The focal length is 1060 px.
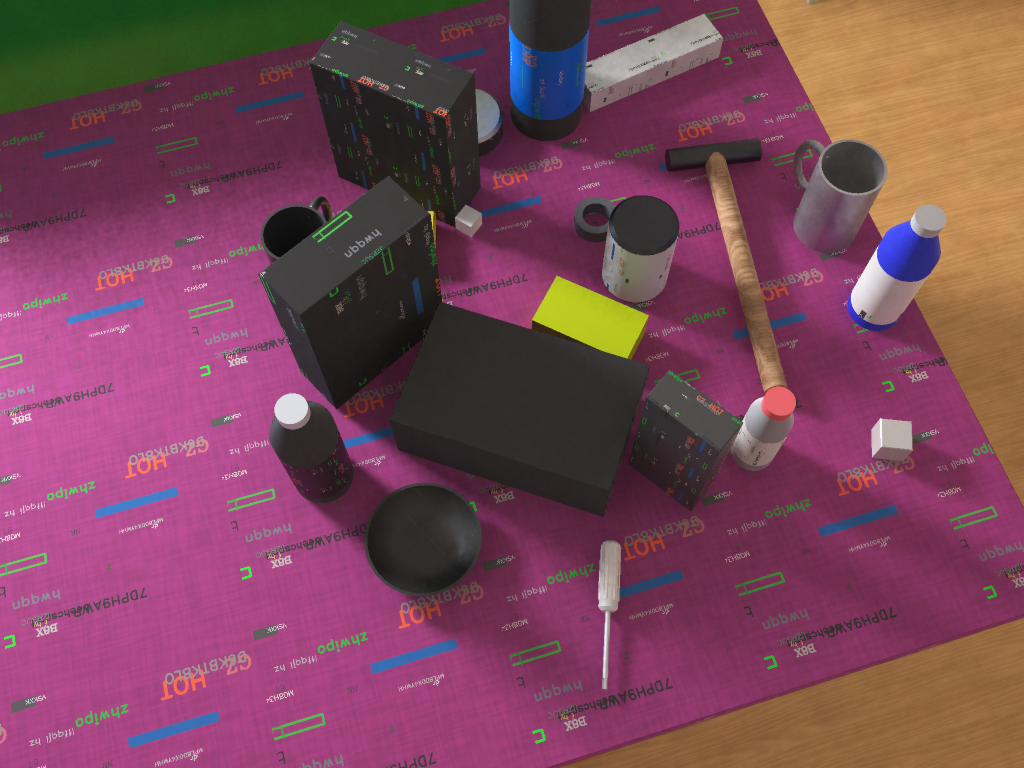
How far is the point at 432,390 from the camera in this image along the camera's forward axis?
1061 mm

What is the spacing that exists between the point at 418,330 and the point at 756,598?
450 mm

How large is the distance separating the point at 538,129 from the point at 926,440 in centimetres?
56.5

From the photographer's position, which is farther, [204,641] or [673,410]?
[204,641]

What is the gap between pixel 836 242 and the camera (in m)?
1.20

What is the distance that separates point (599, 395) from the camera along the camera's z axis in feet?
3.47

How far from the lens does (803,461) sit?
111.7 cm

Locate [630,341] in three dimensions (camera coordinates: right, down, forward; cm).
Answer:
(12.6, -4.5, 113.3)

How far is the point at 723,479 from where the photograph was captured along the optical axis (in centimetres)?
111.0

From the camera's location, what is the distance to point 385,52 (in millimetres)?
1094

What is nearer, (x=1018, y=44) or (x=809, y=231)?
(x=809, y=231)

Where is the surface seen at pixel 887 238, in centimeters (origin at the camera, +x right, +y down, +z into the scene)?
(37.9, -14.7, 107.5)

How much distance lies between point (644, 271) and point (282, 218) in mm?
390

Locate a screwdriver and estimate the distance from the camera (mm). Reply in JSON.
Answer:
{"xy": [608, 593], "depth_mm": 1041}

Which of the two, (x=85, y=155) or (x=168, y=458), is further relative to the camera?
(x=85, y=155)

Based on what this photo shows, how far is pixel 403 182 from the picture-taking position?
120.7cm

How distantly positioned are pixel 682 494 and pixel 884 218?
1.47 meters

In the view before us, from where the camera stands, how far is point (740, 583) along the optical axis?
1064 millimetres
